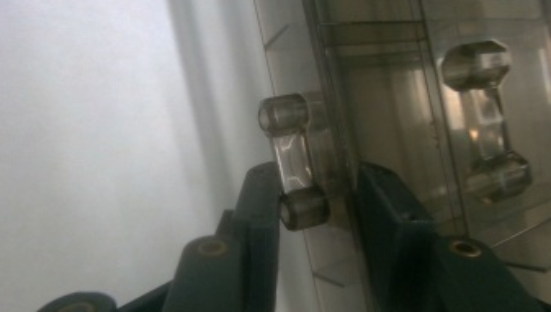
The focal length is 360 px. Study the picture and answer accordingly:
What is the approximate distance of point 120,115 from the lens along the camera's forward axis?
130 mm

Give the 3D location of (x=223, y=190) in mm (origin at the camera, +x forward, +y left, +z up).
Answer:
(142, 21, -14)

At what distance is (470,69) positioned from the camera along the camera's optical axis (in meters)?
0.08

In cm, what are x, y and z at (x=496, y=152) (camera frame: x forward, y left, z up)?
(8.2, -5.2, 0.1)

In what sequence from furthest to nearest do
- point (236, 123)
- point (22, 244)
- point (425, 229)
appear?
point (236, 123), point (22, 244), point (425, 229)

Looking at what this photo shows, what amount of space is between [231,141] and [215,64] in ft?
0.10

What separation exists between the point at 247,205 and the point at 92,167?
0.07 m

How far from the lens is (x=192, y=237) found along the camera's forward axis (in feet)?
0.44

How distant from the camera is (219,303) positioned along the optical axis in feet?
0.17

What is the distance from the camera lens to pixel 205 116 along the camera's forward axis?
14.2 centimetres

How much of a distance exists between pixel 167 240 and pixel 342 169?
7.6 centimetres

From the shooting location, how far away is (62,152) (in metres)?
0.12

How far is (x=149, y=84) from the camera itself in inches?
5.30

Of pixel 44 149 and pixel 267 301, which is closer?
pixel 267 301

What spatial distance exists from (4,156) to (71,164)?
0.061 feet

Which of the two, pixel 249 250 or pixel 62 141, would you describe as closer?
pixel 249 250

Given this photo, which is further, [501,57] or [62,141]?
[62,141]

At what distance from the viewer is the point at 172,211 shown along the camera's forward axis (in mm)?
134

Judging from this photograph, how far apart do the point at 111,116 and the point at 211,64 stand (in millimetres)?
43

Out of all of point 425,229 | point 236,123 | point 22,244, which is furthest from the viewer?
point 236,123

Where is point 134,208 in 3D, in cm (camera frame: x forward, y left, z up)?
(12.9, 5.0, -1.9)

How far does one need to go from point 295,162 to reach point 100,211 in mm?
77

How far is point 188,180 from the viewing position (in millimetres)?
137
